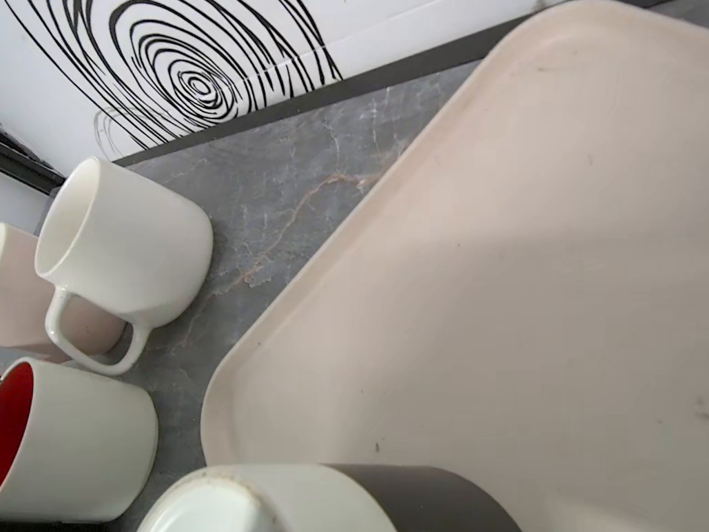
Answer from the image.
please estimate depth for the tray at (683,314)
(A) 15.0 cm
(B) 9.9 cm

(A)

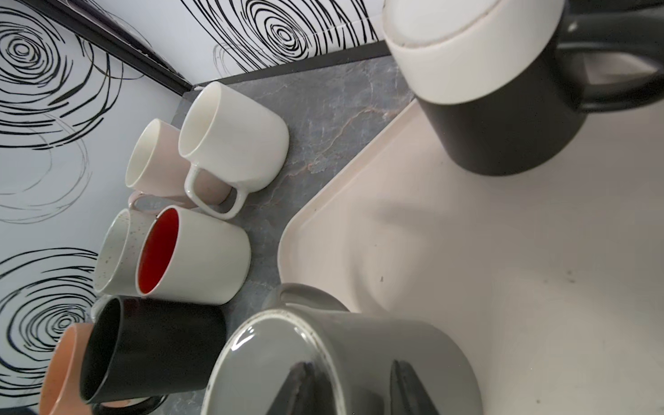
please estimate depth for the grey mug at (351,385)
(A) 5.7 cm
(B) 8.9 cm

(B)

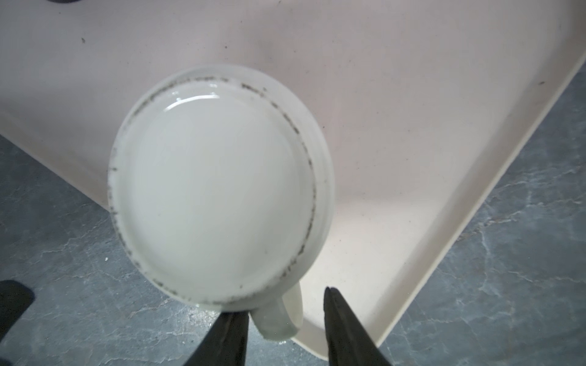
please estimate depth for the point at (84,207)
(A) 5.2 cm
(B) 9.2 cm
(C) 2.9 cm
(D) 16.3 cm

(D)

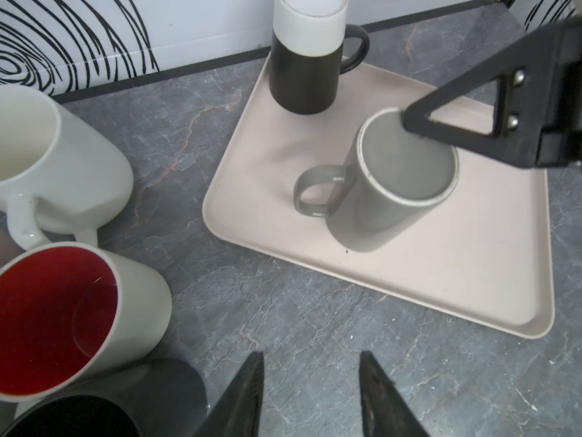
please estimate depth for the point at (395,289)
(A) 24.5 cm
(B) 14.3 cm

(A)

